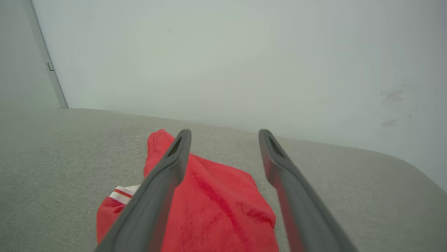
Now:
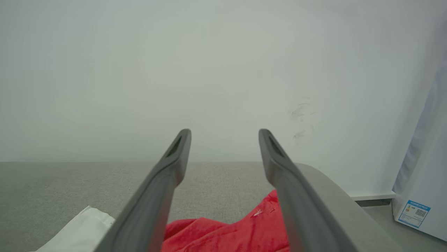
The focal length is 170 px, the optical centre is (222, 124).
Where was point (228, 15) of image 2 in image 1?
out of view
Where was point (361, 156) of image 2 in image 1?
out of view
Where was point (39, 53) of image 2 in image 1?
[129, 12]
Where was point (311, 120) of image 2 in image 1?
[412, 107]
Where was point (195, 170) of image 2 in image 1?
hidden
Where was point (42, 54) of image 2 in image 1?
[131, 13]
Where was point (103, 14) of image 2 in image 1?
out of view
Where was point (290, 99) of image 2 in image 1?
[390, 78]
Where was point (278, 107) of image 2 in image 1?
[372, 86]
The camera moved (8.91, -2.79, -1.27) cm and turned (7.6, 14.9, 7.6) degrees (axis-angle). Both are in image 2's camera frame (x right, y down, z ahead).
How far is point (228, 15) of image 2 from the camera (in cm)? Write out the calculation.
Same point in image 1: out of view, so can't triangulate
Depth ≈ 52.8 cm
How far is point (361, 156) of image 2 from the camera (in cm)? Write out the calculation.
Same point in image 1: out of view, so can't triangulate
Depth ≈ 70.2 cm
